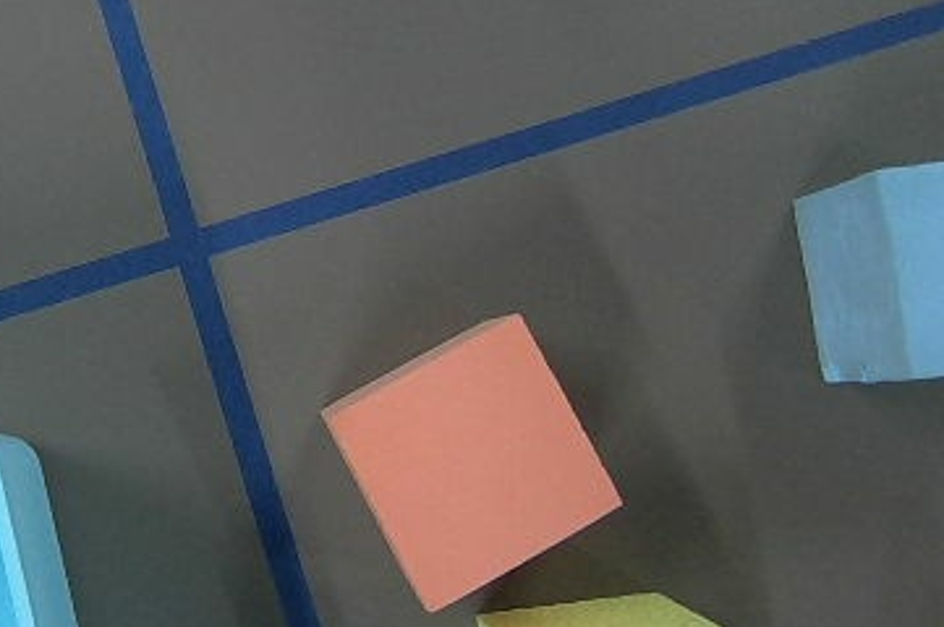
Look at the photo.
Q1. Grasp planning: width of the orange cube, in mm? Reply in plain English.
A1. About 62 mm across.

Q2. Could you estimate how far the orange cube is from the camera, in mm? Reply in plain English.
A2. Somewhere near 337 mm.

